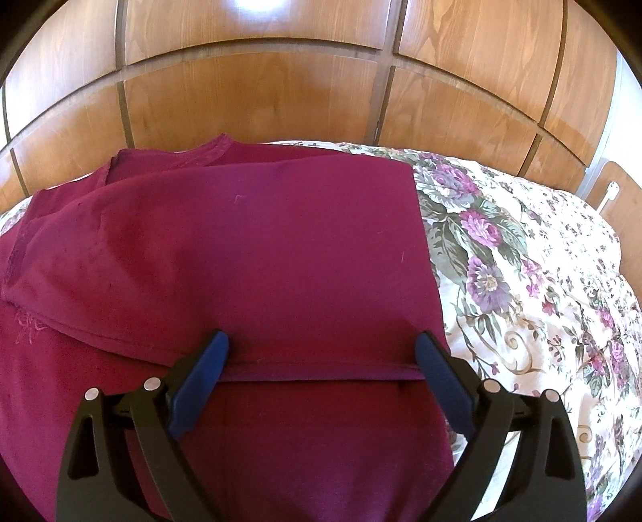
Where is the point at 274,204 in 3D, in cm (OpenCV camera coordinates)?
(-2.9, -4.0, 15.1)

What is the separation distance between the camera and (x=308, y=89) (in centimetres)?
28.0

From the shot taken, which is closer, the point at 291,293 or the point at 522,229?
the point at 291,293

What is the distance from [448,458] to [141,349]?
0.529 feet

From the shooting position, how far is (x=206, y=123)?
0.29m

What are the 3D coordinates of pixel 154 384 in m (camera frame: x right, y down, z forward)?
(-0.056, 0.039, 0.063)

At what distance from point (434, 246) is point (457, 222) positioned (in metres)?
0.06

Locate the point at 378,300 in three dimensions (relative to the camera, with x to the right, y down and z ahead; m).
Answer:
(0.029, 0.017, 0.123)

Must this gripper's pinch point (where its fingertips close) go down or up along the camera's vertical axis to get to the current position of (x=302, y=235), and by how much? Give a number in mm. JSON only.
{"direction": "up", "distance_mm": 55}

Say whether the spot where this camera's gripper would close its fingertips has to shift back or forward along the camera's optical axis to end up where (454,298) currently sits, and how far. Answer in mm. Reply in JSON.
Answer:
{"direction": "forward", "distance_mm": 24}

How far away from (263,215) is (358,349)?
0.10m

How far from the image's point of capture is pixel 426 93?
0.950 ft

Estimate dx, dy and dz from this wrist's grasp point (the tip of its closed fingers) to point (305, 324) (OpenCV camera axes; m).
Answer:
(-0.008, -0.010, -0.015)

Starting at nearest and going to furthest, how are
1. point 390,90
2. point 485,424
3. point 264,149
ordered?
point 485,424, point 264,149, point 390,90

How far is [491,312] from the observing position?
149mm

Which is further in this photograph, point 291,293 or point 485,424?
point 291,293

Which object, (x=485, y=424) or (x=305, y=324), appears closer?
(x=485, y=424)

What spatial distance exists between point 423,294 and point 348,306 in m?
0.04

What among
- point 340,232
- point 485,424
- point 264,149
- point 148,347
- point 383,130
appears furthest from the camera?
point 383,130

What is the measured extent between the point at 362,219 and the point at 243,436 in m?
0.13

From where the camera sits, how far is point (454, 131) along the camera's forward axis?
1.119 ft

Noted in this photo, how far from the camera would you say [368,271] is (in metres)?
0.13

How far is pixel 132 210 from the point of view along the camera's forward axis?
0.14m

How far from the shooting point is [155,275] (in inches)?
4.76

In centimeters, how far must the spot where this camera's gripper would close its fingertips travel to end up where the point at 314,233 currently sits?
5.8

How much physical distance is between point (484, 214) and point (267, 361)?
0.26m

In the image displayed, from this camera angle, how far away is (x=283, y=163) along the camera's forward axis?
0.17 metres
